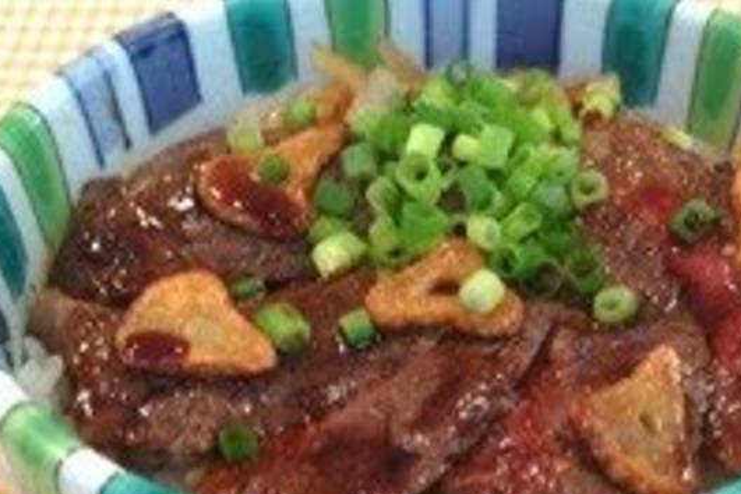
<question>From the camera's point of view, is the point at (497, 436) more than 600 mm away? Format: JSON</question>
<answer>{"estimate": false}</answer>
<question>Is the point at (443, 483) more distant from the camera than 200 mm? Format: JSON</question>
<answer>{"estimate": true}</answer>
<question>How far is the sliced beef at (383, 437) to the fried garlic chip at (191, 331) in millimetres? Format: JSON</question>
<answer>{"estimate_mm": 35}</answer>
